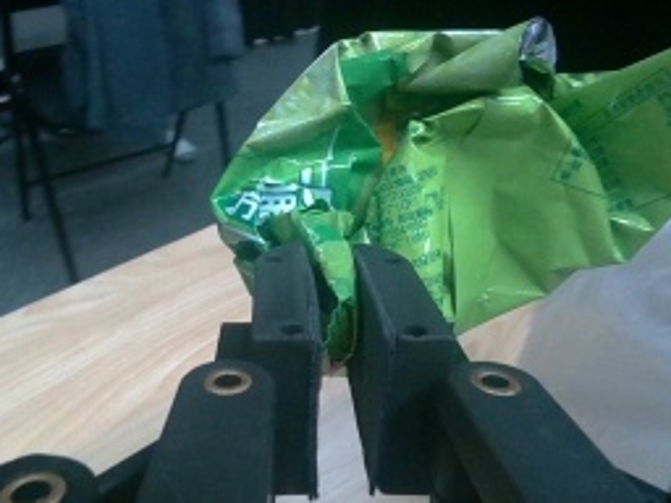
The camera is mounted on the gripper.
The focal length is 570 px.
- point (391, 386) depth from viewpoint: 8 centimeters
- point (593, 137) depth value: 13 centimeters
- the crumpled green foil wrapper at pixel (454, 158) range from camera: 13 centimeters
